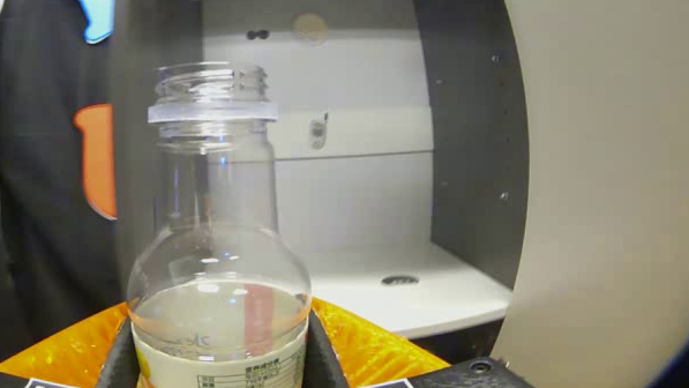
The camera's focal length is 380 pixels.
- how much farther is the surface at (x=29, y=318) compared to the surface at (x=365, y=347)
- approximately 52.2 cm
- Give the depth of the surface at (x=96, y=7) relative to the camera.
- approximately 59.0 cm
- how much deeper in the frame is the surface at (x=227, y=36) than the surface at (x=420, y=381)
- approximately 37.7 cm
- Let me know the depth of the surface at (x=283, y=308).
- approximately 10.4 cm
